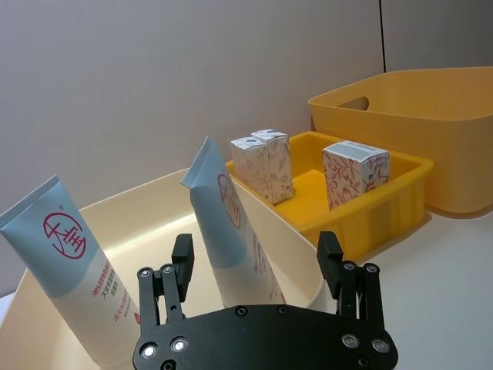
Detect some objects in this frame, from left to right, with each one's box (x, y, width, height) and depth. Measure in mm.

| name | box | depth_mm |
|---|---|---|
| cream plastic bin | [0, 171, 334, 199] | 465 |
| blue and white tube | [0, 177, 139, 191] | 204 |
| blue and white tube | [181, 138, 104, 169] | 189 |
| small floral box | [230, 137, 43, 67] | 410 |
| small floral box | [251, 130, 42, 74] | 444 |
| yellow plastic tray | [264, 132, 169, 127] | 308 |
| yellow plastic tray | [309, 67, 184, 147] | 497 |
| small floral box | [323, 141, 67, 69] | 301 |

